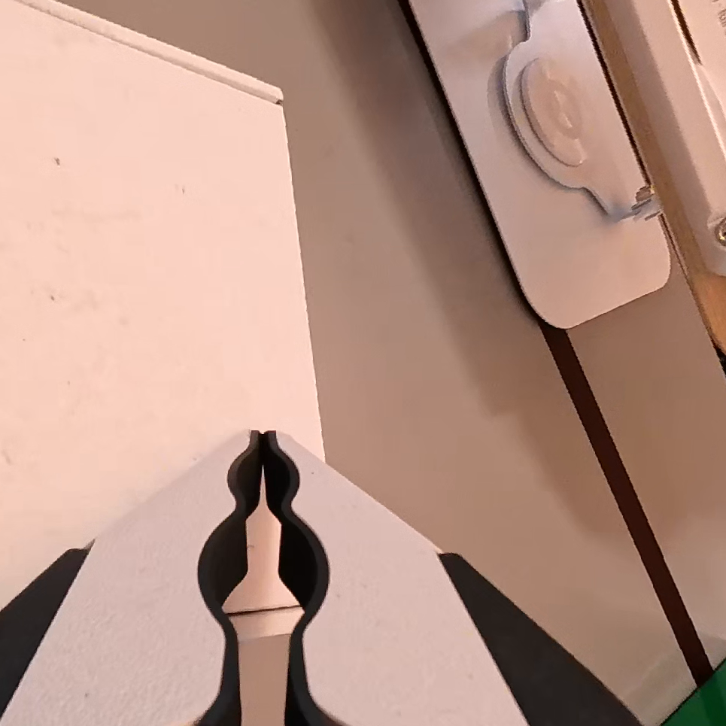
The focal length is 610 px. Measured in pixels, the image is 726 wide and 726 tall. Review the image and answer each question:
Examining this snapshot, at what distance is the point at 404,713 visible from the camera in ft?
0.213

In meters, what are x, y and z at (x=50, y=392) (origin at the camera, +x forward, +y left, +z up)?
(0.121, 0.067, -0.007)

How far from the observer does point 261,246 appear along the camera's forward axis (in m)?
0.174

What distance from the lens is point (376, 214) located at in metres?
0.294

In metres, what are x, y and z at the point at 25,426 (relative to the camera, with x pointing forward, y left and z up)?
(0.115, 0.070, -0.013)

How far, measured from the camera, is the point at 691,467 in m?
0.407

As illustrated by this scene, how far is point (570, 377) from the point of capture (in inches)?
13.91

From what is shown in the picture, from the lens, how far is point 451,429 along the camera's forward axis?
11.07 inches

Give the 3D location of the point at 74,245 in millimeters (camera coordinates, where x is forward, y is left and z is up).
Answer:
(137, 66, 25)

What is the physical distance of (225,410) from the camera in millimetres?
148

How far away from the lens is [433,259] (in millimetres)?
310

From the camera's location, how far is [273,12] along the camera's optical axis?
11.47 inches
